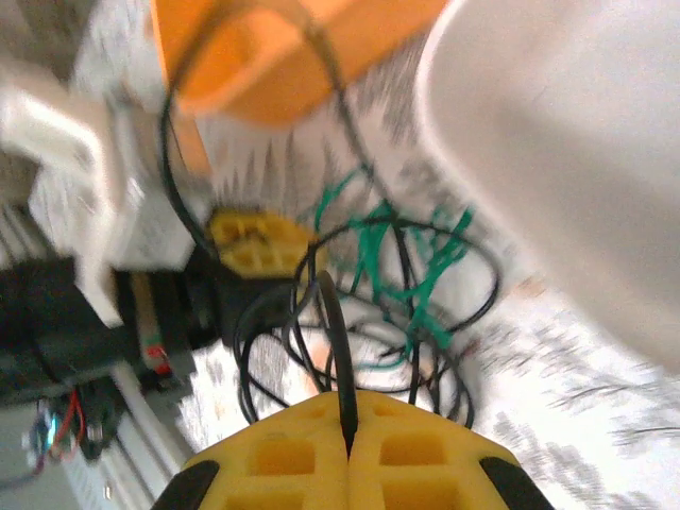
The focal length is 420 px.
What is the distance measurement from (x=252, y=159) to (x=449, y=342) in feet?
0.625

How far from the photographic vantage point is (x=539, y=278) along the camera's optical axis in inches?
7.36

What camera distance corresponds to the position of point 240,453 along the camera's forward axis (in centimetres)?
6.7

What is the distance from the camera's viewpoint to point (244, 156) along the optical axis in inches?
12.10

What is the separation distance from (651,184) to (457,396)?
12.3 centimetres

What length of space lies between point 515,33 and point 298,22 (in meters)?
0.167

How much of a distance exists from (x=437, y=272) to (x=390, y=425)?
0.146 meters

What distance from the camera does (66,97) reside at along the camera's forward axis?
0.116 metres

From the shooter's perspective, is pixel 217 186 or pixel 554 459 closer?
pixel 554 459

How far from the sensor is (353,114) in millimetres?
256

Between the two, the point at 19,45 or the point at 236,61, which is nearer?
the point at 236,61

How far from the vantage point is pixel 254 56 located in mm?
308

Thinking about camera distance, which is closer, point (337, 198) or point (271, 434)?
point (271, 434)

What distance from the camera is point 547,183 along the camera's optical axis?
187 millimetres

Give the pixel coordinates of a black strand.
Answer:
(333, 320)

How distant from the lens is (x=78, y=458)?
39.3 cm

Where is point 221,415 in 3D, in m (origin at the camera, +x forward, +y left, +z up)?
(0.291, 0.086, -0.114)

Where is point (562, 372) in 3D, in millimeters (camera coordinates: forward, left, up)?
(178, -95, -51)
